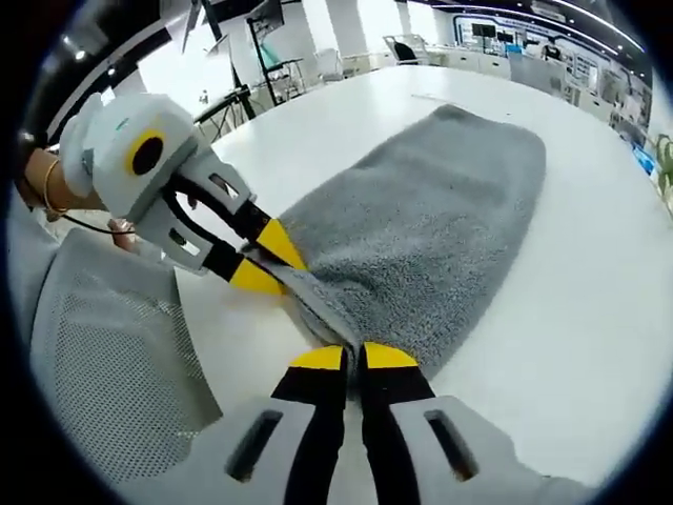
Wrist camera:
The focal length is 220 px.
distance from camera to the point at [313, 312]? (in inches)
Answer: 5.4 inches
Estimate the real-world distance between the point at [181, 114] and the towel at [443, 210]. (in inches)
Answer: 7.7 inches
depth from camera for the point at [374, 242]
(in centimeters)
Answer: 16.1 centimeters
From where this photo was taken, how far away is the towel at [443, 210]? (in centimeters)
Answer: 16.5 centimeters
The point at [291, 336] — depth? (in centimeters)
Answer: 14.2 centimeters
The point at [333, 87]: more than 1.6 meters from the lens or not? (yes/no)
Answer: No
